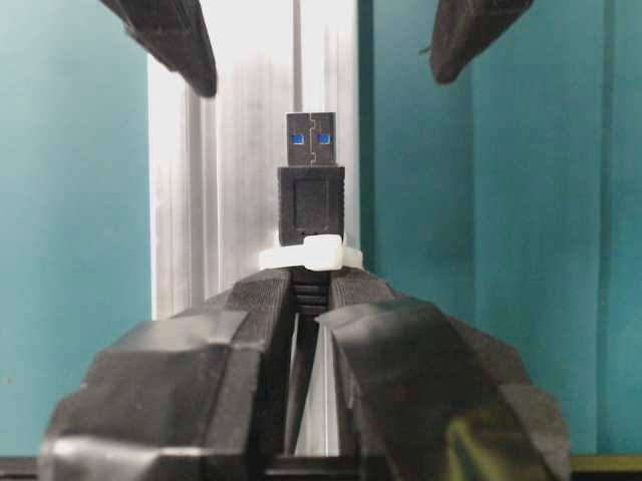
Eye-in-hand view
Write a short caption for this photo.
A gripper holds a black USB plug upright against a metal and teal background.

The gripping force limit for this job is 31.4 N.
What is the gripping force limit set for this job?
31.4 N

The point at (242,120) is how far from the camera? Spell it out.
Twenty-one centimetres.

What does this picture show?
A black USB connector with a white zip tie around its lower end is held upright between dark gripper fingers, in front of a silver metal profile and teal panels.

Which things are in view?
USB plug, cable, white zip tie, dark gripper fingers, silver metal profile, teal panels

